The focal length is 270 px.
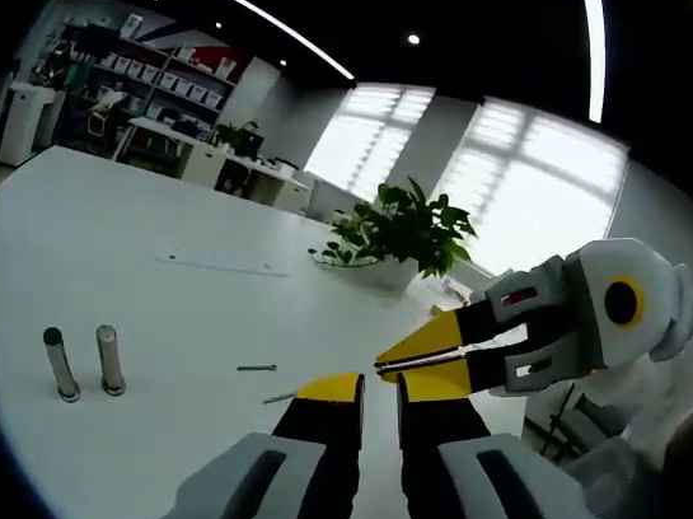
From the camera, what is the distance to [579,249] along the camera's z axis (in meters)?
0.110

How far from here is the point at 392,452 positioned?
246 millimetres

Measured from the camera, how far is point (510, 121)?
2202 mm

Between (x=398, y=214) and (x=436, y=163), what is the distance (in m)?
2.175

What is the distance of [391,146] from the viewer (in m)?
3.235

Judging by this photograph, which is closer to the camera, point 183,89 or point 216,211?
point 216,211

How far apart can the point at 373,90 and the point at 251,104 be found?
98.53 inches

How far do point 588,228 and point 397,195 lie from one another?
2.086m

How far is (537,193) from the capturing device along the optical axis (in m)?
1.981

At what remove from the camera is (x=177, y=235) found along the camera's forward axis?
474mm

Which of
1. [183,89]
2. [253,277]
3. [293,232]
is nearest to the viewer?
[253,277]

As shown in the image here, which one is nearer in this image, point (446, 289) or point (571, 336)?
point (571, 336)

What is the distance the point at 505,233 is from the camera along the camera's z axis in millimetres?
2155

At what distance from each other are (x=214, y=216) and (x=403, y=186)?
2.548m

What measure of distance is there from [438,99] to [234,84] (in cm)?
380.3

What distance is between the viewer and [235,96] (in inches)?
165.55

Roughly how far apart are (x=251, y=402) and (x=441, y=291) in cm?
118.2

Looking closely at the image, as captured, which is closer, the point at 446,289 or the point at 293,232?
the point at 293,232

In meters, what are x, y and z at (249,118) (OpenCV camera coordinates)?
(-2.005, -2.773, 4.615)

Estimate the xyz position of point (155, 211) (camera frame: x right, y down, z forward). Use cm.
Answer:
(-45.2, -10.7, 50.8)

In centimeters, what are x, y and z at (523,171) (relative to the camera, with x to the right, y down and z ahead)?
(169.2, -86.5, 209.1)

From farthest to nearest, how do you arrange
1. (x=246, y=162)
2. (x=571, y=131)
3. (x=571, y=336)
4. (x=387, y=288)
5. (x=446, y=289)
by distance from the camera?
1. (x=246, y=162)
2. (x=571, y=131)
3. (x=446, y=289)
4. (x=387, y=288)
5. (x=571, y=336)

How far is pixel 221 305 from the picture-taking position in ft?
1.202
